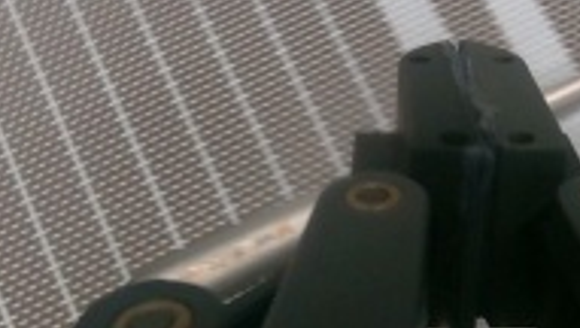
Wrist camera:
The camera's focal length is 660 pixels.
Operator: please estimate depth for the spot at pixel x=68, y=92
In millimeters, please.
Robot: 153 millimeters.
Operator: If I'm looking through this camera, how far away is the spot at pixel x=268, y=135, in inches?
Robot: 5.7 inches.
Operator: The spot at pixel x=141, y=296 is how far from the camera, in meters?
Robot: 0.070 meters.
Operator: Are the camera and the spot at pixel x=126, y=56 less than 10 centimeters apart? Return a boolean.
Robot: False
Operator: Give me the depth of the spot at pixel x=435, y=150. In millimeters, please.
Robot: 83 millimeters.
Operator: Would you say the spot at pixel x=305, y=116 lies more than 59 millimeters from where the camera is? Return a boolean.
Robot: True
